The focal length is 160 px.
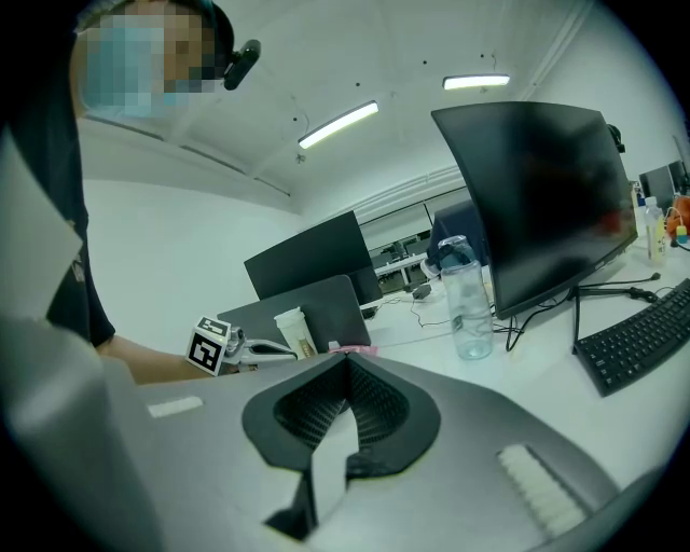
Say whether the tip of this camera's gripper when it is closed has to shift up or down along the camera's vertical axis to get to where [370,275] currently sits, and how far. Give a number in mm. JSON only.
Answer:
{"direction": "up", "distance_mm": 45}

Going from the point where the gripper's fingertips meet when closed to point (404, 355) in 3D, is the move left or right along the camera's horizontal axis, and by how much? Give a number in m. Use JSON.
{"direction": "right", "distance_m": 0.159}

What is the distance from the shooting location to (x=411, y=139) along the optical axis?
2396 millimetres

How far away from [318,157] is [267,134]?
3.648 ft

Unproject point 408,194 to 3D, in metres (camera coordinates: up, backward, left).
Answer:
(1.416, -2.668, -1.076)

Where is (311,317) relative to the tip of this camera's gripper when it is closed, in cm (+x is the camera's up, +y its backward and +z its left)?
(-9.3, -41.2, 11.5)

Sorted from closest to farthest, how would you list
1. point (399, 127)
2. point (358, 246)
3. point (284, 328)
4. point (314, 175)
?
1. point (284, 328)
2. point (358, 246)
3. point (399, 127)
4. point (314, 175)

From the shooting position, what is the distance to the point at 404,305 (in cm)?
75.5

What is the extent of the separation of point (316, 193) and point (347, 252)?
3.244 m

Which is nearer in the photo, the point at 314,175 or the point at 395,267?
the point at 395,267

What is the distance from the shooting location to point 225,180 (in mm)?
2038

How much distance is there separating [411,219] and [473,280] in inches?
126.80

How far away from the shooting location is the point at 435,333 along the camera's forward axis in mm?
435

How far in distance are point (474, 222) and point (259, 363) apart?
122.2cm

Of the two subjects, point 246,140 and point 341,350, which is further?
point 246,140

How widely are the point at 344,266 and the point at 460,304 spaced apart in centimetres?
43.4

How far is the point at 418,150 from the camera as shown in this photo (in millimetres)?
2392

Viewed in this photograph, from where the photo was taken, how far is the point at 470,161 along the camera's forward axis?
18.4 centimetres

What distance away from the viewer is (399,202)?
279.6 cm

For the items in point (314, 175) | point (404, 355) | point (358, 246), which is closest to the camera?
point (404, 355)

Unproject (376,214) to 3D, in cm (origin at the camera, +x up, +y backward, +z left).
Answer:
(117.2, -308.4, -56.5)

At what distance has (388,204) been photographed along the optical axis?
2.836 m

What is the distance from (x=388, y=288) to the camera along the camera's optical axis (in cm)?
342.9

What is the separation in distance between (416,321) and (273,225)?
2.923 meters

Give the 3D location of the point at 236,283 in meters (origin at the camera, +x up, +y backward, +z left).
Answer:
(-0.124, -1.835, 1.418)

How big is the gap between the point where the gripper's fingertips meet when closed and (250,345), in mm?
267

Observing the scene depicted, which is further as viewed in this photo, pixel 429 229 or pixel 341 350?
pixel 429 229
